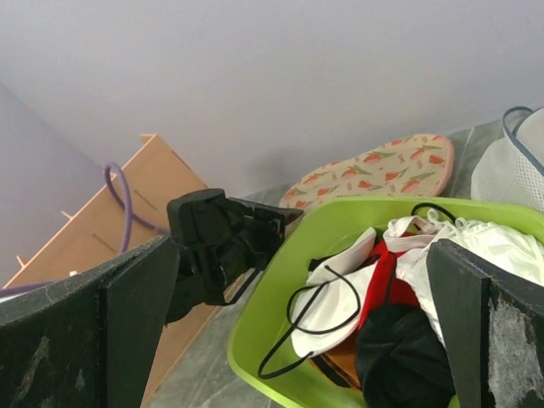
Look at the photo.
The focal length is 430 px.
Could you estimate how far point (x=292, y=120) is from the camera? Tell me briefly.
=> Its depth is about 30.5 inches.
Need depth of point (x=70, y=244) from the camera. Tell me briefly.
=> It's roughly 23.7 inches from the lens.
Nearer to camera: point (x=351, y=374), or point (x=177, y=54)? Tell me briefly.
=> Should be point (x=351, y=374).
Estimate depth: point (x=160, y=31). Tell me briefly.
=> Approximately 28.5 inches.
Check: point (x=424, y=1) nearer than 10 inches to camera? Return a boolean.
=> false
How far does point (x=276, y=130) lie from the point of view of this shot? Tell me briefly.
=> That's 31.7 inches.
